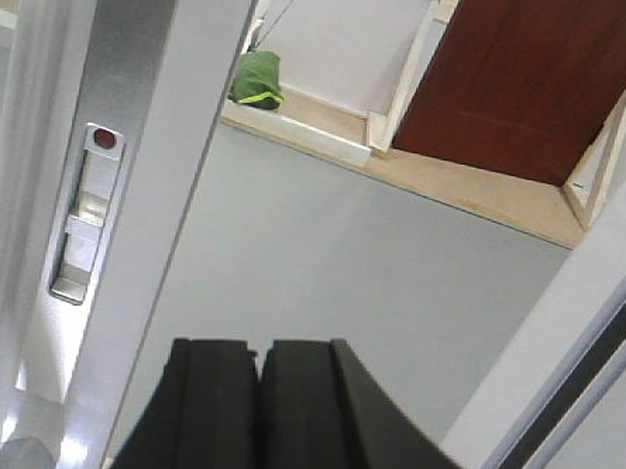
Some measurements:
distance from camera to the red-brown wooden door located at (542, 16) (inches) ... 103.3
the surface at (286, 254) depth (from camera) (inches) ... 78.6
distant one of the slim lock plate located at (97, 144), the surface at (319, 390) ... slim lock plate located at (97, 144)
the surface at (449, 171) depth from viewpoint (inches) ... 110.9
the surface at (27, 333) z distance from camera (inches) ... 12.8
